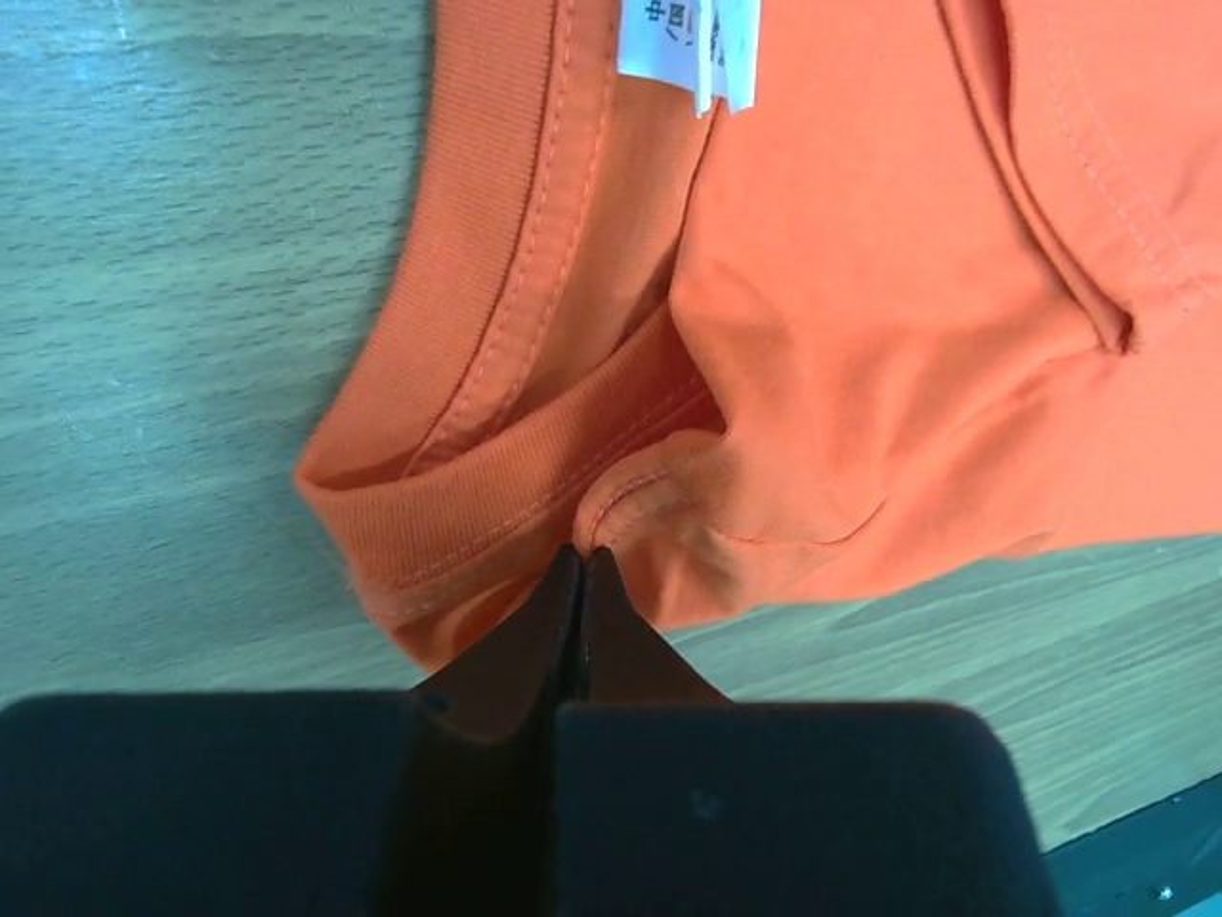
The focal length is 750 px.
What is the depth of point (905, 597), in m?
0.209
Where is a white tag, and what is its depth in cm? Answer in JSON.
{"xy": [663, 33], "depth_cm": 11.3}
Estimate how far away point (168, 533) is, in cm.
12.9
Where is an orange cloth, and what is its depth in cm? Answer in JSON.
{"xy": [860, 335], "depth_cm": 15.9}
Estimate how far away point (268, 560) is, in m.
0.137
